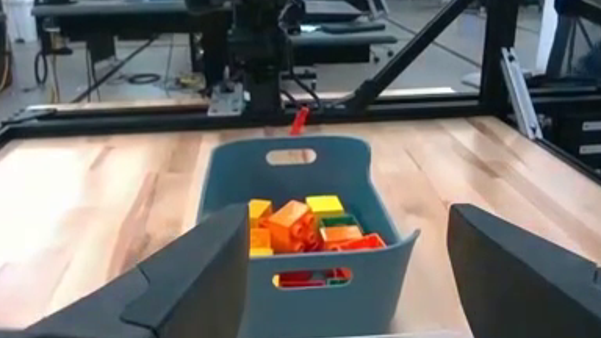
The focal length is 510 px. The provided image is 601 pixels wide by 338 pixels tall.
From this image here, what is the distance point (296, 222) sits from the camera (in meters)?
0.424

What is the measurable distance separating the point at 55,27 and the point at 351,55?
653 millimetres

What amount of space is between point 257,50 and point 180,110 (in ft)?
0.556

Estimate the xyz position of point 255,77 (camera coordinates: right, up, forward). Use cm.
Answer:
(-6.6, 13.6, 74.4)

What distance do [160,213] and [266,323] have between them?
204 mm

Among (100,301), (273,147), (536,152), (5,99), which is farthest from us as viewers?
(5,99)

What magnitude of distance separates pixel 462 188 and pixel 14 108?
4.104 m

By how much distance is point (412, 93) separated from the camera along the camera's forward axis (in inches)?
33.65

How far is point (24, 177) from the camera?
23.75 inches

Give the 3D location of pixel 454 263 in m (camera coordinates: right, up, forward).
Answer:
(0.031, -0.019, 0.104)

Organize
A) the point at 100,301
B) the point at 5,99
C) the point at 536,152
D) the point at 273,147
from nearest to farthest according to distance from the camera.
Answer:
the point at 100,301
the point at 273,147
the point at 536,152
the point at 5,99

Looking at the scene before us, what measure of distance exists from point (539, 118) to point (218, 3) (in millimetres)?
552

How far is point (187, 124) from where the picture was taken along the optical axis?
29.52 inches

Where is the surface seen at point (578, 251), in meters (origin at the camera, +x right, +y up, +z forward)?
(0.240, -0.071, 0.440)

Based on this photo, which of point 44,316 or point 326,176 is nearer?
point 44,316

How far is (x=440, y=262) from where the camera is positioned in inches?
17.02

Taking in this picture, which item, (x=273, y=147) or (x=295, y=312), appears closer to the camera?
(x=295, y=312)

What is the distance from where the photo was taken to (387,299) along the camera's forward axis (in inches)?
14.34

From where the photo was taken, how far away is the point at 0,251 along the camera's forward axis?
458 millimetres

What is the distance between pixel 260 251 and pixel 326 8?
44.25 inches

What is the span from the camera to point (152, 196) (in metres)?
0.555

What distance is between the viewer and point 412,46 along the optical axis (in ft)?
2.439

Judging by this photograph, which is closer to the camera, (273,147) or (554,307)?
(554,307)
